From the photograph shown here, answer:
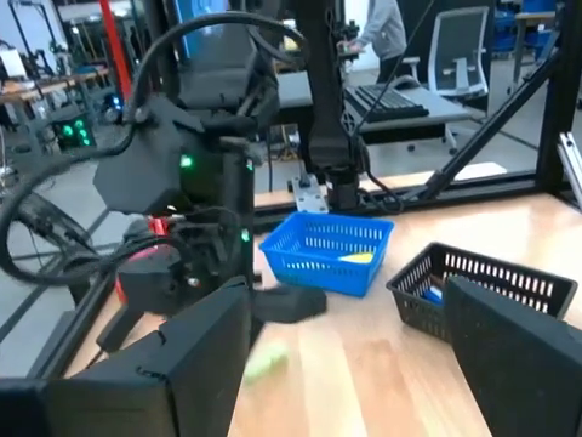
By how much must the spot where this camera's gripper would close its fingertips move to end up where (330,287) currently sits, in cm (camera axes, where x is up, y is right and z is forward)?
(-6.6, 3.5, 38.1)

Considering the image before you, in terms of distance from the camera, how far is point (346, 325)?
1.428 ft

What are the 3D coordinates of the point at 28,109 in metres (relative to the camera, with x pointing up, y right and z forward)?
(1.148, -2.776, 4.240)

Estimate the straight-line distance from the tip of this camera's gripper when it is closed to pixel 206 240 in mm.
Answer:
201

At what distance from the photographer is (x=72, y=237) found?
2196 millimetres

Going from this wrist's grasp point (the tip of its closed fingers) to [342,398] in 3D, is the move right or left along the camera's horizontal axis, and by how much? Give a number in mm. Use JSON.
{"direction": "right", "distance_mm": 32}

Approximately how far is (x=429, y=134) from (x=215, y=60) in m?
0.770

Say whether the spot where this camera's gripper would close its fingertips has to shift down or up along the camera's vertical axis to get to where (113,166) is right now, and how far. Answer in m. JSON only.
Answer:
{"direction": "up", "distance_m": 0.054}

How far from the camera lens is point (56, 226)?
7.184 ft

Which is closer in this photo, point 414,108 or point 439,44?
point 414,108

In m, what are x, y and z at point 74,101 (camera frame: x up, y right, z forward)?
(1.376, -2.544, 4.703)

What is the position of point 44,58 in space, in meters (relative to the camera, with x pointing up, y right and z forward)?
(1.729, -2.673, 4.343)

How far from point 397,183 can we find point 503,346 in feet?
2.330

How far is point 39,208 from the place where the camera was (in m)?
2.140

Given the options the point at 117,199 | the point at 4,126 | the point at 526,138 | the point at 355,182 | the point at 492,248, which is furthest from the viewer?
the point at 4,126

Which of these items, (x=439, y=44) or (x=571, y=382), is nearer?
(x=571, y=382)

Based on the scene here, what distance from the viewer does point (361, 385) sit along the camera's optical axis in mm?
362

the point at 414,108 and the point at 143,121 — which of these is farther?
the point at 414,108

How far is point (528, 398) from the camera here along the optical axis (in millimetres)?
70

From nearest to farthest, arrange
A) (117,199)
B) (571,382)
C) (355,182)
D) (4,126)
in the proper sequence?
(571,382) < (117,199) < (355,182) < (4,126)

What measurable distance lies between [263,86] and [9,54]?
4.794 meters

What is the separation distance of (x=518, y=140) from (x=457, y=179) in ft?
8.672

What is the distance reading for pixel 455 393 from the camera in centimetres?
33.8

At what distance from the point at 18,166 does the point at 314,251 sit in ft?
14.695

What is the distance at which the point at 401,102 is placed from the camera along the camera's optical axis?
41.12 inches

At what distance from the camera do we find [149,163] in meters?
0.257

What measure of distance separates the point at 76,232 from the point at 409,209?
2.060 meters
